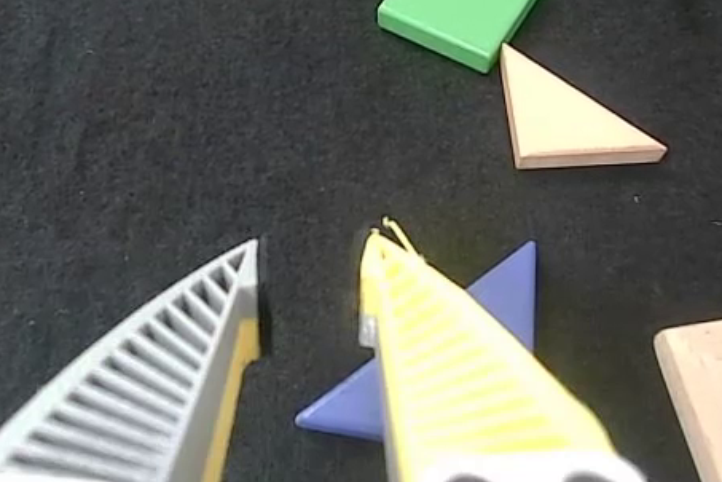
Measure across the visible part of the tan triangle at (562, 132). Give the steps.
Physical size ≈ 2.2 cm
Edge pixels: (540, 168), (585, 96)
Size in the image = √((585 − 540)² + (168 − 96)²) = 85 px
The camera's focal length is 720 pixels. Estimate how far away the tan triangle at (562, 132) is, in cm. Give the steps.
Depth = focal length × physical size / size in the image = 720 × 2.2 / 85 = 18.6 cm
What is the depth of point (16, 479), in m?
0.071
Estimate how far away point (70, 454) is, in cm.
7.8
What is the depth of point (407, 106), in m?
0.196
